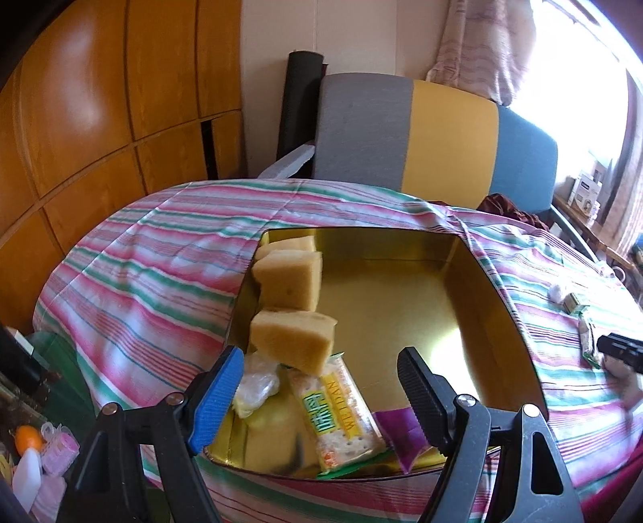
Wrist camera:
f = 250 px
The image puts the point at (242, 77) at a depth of 0.958 metres.
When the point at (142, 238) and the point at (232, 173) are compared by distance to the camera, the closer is the point at (142, 238).
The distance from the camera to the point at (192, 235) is 0.398 metres.
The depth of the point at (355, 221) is 0.423 metres.
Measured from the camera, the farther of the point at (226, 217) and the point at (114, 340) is the point at (226, 217).
